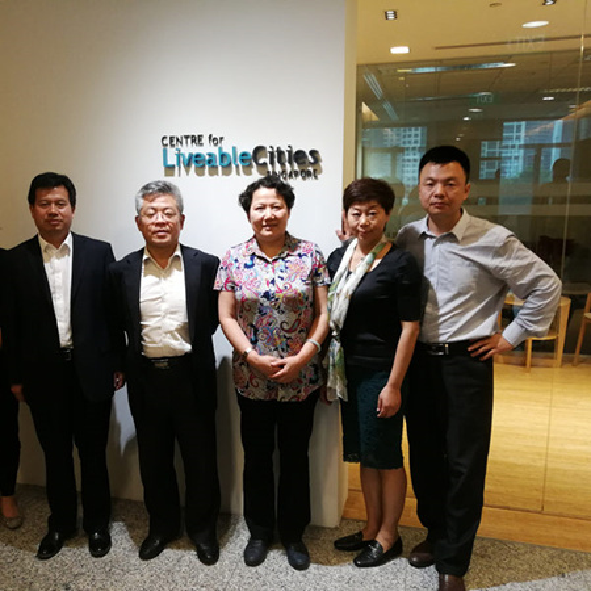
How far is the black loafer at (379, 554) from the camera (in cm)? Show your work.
Opposite edges: (354, 557), (402, 552)
Real size parallel to the image plane ≈ 20.6 cm
Size in the image = sqrt((402 - 354)^2 + (557 - 552)^2) = 48 px
Focal length ≈ 610 px
Distance from the camera = focal length * real size / size in the image = 610 * 20.6 / 48 = 261.8 cm
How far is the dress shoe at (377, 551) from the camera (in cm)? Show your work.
Opposite edges: (354, 557), (402, 551)
Real size parallel to the image plane ≈ 20.8 cm
Size in the image = sqrt((402 - 354)^2 + (557 - 551)^2) = 48 px
Distance from the camera = focal length * real size / size in the image = 610 * 20.8 / 48 = 264.3 cm
